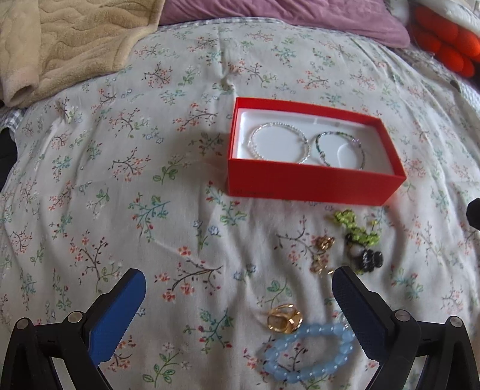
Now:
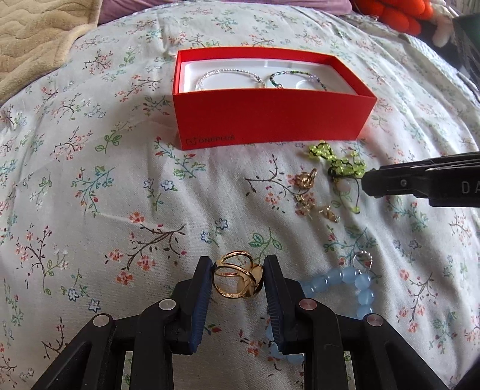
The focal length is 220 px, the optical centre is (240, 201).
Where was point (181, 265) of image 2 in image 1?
[215, 296]
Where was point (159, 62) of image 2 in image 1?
[217, 90]
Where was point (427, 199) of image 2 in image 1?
[428, 272]
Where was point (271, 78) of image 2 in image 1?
[317, 141]
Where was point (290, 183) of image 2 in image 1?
[312, 243]
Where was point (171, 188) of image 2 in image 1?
[216, 234]
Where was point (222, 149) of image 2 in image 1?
[262, 202]
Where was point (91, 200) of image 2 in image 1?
[146, 226]
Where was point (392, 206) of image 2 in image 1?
[394, 275]
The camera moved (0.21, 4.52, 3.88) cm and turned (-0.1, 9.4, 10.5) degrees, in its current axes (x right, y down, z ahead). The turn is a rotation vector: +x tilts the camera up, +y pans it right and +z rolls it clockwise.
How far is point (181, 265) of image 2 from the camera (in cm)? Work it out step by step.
Same point in image 1: (215, 296)
Lens distortion: too large to triangulate
Depth ≈ 13.2 cm
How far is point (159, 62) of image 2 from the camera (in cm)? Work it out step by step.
Same point in image 1: (217, 90)
Lens distortion: too large to triangulate
Depth ≈ 25.8 cm
